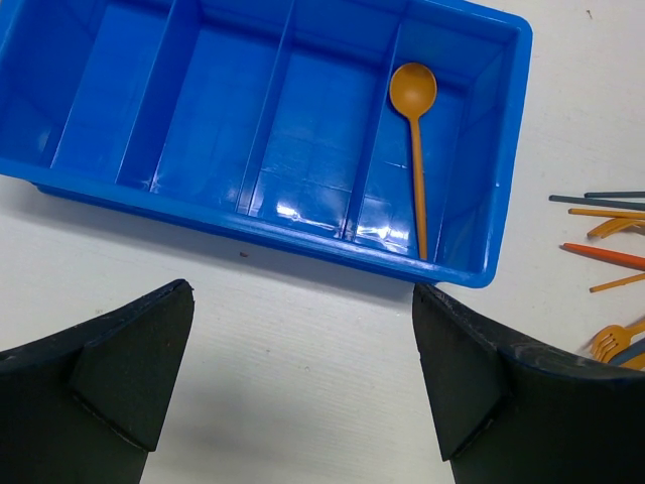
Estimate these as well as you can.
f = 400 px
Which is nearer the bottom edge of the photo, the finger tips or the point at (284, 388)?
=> the point at (284, 388)
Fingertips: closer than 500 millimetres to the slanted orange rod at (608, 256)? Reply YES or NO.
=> YES
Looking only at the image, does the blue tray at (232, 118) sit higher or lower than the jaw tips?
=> higher
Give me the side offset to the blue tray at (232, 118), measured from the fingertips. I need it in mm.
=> left by 65 millimetres
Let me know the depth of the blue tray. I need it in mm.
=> 331 millimetres
